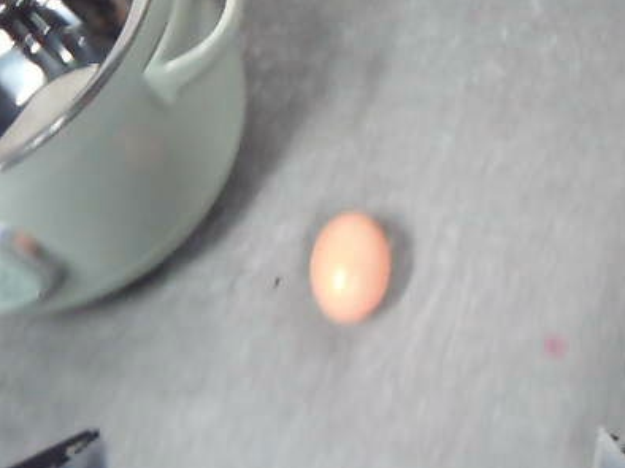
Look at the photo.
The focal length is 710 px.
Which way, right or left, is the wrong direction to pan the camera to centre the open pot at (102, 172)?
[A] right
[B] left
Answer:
[A]
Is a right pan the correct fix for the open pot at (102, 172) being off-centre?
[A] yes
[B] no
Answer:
[B]
